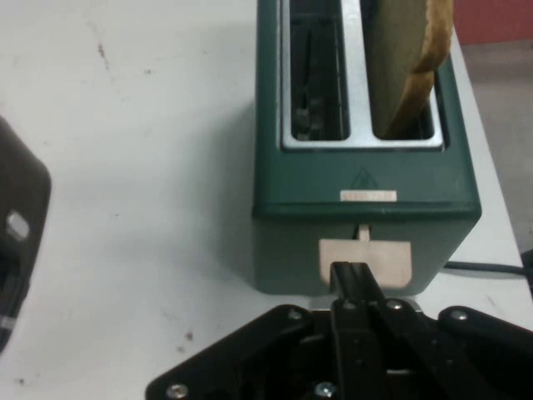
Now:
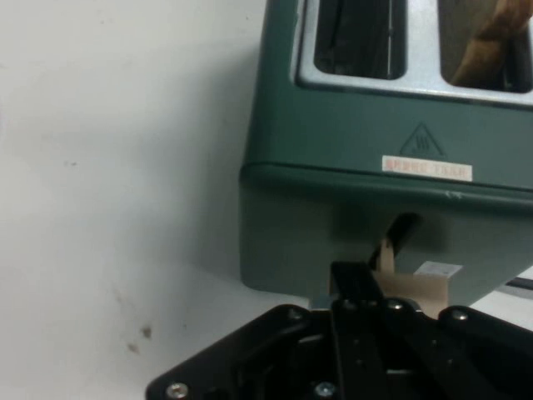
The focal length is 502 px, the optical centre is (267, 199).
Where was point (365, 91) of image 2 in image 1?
[325, 150]
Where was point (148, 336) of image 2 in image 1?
[191, 339]
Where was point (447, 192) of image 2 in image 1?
[383, 210]
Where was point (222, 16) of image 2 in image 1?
[216, 84]
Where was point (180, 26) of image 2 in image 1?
[184, 96]
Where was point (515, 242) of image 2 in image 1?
[435, 236]
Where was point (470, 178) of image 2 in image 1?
[395, 199]
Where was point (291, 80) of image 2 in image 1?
[278, 147]
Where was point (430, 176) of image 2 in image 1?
[371, 200]
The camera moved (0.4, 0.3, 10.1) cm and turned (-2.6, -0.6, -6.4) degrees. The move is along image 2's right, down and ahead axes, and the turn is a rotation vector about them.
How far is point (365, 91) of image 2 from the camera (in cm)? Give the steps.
Same point in image 1: (325, 150)
Lens distortion: small
With the camera's turn undone = (325, 150) rotated by (2.6, 0.6, 6.4) degrees = (337, 134)
Disparity in y = 134 - 91 = 43 px
Pixels from centre = 134 - 199 = -65 px
Depth = (focal length × move down - pixels from centre × move ahead) / disparity = (502 × 0.3 - (-65) × 10.1) / 43 = (150.6 - (-656.5)) / 43 = 807.1 / 43 = 18.8 cm
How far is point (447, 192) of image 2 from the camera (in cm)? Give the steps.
Same point in image 1: (383, 210)
Lens distortion: small
With the camera's turn undone = (383, 210) rotated by (2.6, 0.6, 6.4) degrees = (388, 200)
Disparity in x = 388 - 447 = -59 px
Pixels from centre = 388 - 267 = 121 px
Depth = (focal length × move right - pixels from centre × move ahead) / disparity = (502 × 0.4 - 121 × 10.1) / (-59) = (200.8 - 1222.1) / (-59) = -1021.3 / (-59) = 17.3 cm
